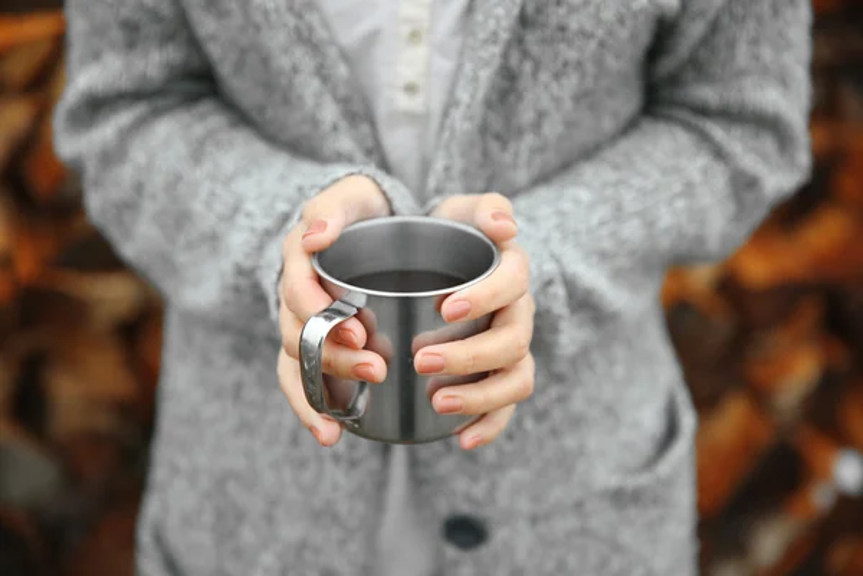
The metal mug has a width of 7.4 cm.
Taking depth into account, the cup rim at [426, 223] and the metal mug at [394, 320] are 6.5 cm apart.
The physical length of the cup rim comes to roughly 8.4 cm.
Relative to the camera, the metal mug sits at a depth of 55.5 cm.
